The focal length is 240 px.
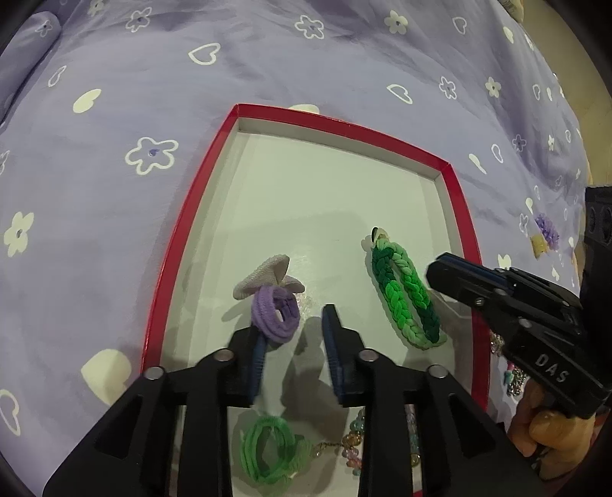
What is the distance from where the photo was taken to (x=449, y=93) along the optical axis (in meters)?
0.263

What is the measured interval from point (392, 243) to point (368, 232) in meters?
0.022

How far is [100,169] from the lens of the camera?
126mm

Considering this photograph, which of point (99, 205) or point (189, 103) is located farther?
point (189, 103)

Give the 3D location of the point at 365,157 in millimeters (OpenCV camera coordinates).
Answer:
(64, -86, 197)

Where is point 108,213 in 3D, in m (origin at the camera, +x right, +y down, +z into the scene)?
(-0.125, -0.025, 0.120)

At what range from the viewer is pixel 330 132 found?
184mm

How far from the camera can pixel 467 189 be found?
21.5 centimetres

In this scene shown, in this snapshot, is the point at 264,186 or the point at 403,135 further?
the point at 403,135

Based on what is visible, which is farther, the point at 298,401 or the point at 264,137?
the point at 264,137

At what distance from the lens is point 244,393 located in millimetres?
66

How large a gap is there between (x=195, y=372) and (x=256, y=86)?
238mm

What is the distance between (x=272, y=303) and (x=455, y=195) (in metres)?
0.194

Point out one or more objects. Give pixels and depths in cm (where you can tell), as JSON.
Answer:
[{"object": "thin green hair tie", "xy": [269, 453]}, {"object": "tray floor", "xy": [405, 298], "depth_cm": 14.8}, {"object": "bead bracelet", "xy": [354, 444]}, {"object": "white bow", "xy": [273, 302], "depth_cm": 10.4}, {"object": "red-rimmed tray", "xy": [456, 213], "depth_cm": 17.7}]

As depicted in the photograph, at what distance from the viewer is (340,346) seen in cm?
8.5

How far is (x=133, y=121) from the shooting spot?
14.5cm

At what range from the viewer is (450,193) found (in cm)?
18.6

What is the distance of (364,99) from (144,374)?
0.956 feet
